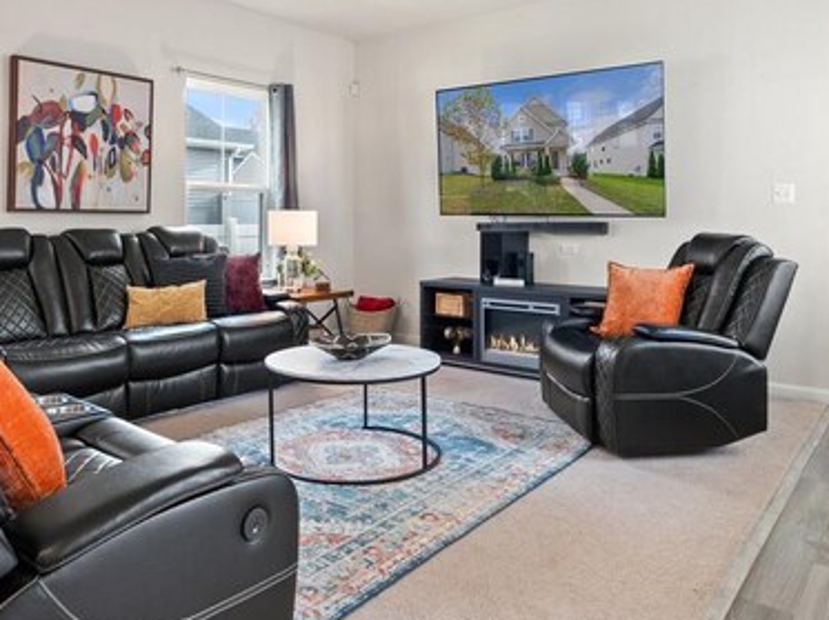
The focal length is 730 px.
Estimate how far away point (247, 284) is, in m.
4.68
